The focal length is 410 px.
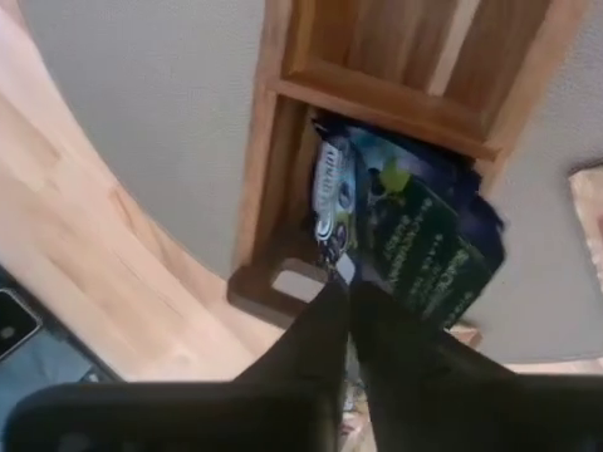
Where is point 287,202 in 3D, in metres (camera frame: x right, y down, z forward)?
(-0.006, -0.010, 0.177)

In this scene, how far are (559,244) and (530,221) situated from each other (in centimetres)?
1.6

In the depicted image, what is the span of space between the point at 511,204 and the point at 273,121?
10.7cm

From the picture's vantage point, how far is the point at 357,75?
140mm

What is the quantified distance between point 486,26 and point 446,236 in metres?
0.075

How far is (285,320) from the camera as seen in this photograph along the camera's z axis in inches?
6.24

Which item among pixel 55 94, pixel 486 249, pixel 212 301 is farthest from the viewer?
pixel 212 301

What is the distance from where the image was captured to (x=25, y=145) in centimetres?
25.5

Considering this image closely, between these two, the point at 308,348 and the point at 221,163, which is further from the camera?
the point at 221,163

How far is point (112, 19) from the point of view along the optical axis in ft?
0.629

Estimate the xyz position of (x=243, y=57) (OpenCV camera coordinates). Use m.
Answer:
(-0.025, -0.074, 0.179)

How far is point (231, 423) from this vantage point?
3.5 centimetres

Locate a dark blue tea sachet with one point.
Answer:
(418,239)

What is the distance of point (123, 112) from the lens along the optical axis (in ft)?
0.709

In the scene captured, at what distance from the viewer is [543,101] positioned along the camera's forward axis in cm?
14.6

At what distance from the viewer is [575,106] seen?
0.144m

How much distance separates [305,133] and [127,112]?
10.9 cm

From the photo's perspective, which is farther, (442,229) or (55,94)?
(55,94)
